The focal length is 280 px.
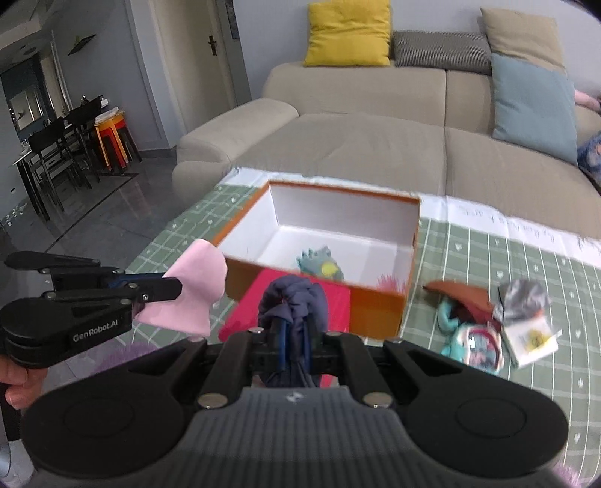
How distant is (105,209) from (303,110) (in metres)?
1.62

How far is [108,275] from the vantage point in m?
0.15

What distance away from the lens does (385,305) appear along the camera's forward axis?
31.4cm

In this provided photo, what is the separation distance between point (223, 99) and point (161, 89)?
0.84 metres

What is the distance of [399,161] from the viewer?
75.4 centimetres

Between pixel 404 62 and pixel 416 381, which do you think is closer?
pixel 416 381

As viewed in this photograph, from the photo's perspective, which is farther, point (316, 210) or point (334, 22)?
point (334, 22)

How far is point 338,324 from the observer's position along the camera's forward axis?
0.933 ft

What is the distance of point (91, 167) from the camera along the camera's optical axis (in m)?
2.30

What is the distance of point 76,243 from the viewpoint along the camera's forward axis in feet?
4.99

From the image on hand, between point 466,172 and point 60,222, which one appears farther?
point 60,222

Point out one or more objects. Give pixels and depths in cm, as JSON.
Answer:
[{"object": "orange box", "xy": [379, 312], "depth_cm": 32.8}, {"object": "tabletop", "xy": [526, 255], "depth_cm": 43.2}, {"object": "dark garment", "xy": [293, 300], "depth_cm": 13.3}]

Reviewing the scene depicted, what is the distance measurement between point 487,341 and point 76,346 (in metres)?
0.44

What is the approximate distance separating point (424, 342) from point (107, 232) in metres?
1.84

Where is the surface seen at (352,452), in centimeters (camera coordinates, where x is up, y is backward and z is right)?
(-3.9, -4.4, 1.1)

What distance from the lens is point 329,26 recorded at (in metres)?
1.03

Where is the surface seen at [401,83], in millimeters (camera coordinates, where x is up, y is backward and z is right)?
(750, -1017, 464)

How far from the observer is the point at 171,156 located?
2270 mm
